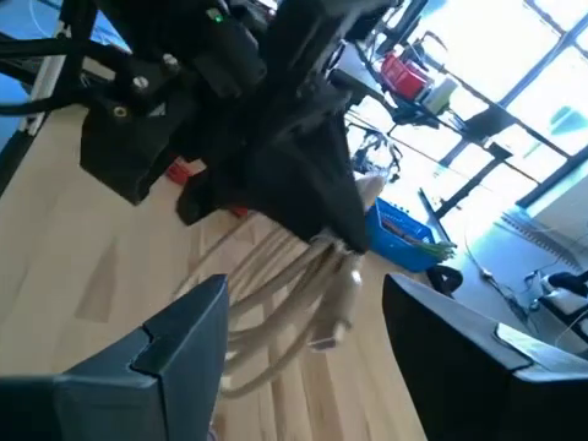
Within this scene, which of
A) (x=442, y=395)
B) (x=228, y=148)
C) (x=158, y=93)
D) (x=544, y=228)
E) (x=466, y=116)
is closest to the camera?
(x=442, y=395)

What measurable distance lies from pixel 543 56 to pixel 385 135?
1.800m

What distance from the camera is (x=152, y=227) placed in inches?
19.62

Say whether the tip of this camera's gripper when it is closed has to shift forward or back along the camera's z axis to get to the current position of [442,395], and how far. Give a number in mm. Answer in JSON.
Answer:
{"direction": "back", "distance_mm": 31}

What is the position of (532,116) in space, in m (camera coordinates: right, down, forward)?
(2.541, -1.108, 4.344)

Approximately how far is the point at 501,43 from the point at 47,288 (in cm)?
451.9

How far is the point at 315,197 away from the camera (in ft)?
0.662

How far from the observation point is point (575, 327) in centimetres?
313.0

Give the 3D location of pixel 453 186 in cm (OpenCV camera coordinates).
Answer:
(160.8, -34.0, 408.6)

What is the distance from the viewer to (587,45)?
3978 mm

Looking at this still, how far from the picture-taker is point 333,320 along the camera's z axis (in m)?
0.174

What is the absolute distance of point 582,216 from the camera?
4.459 meters

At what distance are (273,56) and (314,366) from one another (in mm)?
413

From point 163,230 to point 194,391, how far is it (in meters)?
0.457

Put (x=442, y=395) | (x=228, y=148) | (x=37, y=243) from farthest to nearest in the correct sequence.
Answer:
1. (x=37, y=243)
2. (x=228, y=148)
3. (x=442, y=395)

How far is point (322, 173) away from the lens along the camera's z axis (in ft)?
0.672

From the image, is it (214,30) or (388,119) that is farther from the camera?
(388,119)

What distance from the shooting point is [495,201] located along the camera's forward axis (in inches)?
180.02

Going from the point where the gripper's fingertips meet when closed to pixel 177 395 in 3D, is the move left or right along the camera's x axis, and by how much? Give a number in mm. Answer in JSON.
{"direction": "left", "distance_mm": 24}

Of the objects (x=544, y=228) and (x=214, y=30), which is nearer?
(x=214, y=30)

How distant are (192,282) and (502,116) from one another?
3003 mm

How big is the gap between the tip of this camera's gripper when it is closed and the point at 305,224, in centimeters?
10.7

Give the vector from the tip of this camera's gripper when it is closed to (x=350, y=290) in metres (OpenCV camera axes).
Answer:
(0.021, 0.014, 0.076)

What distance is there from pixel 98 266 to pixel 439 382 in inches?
16.27

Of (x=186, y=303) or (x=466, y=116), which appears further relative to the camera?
(x=466, y=116)

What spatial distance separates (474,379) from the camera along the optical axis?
6.9 centimetres

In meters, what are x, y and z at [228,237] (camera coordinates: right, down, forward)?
(-0.092, 0.023, 0.551)
